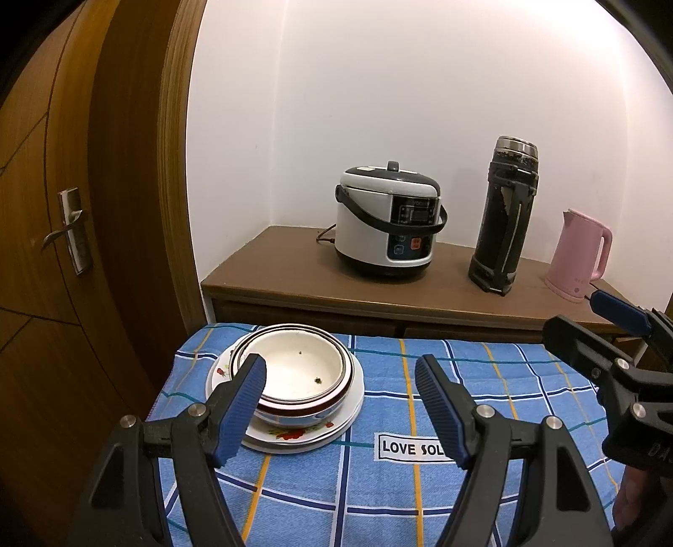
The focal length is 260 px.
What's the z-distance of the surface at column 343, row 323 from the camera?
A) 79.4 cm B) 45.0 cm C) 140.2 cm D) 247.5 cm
B
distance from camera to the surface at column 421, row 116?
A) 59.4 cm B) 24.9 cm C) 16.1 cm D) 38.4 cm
A
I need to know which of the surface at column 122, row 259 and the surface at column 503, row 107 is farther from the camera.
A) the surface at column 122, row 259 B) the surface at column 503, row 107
B
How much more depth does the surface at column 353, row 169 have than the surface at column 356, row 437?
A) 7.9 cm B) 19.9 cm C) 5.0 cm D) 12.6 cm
B
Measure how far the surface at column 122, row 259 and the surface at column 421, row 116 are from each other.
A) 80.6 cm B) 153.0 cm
A
